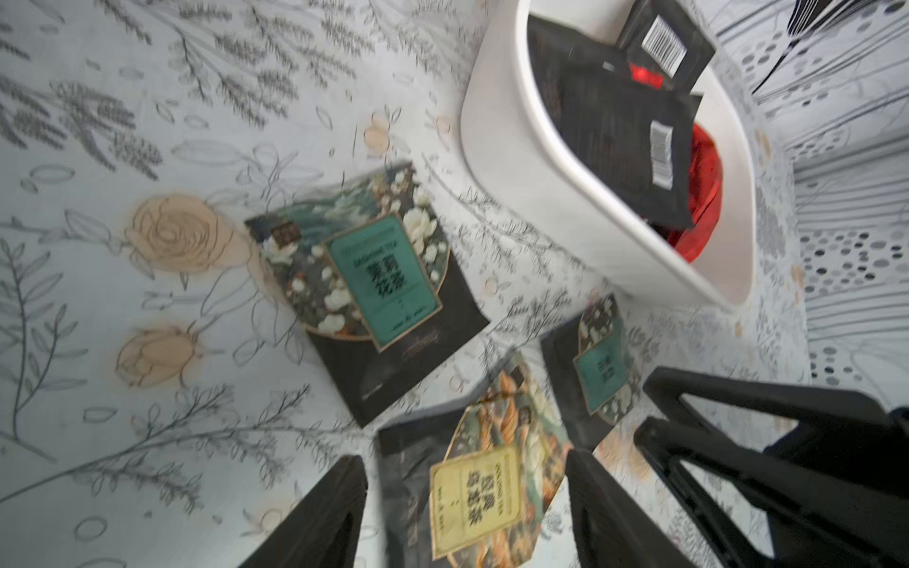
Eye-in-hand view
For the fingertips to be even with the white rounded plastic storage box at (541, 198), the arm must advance 4in.
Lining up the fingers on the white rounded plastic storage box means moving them 2in to the right and 2in up.
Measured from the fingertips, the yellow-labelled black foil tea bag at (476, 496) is 3in away.
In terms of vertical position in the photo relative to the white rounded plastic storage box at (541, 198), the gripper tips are further down.
